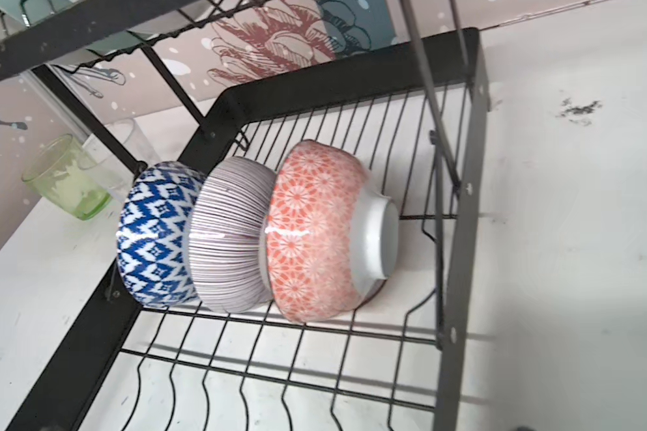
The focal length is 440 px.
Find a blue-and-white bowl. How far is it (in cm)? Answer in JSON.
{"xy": [151, 234], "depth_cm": 32.2}
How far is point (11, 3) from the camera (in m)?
0.23
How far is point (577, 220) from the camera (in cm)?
29.1
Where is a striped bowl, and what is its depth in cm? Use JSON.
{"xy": [225, 256], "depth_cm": 28.8}
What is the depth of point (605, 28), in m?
0.39
